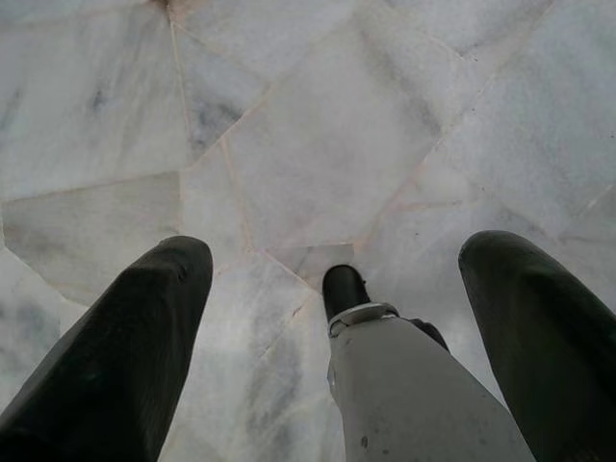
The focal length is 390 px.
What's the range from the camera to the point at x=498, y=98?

63.7 centimeters

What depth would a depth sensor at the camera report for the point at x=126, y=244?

66.9 centimeters

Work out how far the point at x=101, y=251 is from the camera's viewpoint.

67.2 centimeters

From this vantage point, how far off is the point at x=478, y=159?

63.2 centimeters

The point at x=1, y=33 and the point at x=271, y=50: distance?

51.0 centimeters

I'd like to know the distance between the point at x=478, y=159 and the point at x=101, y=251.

65.4 centimeters

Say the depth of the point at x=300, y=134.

65.3 centimeters

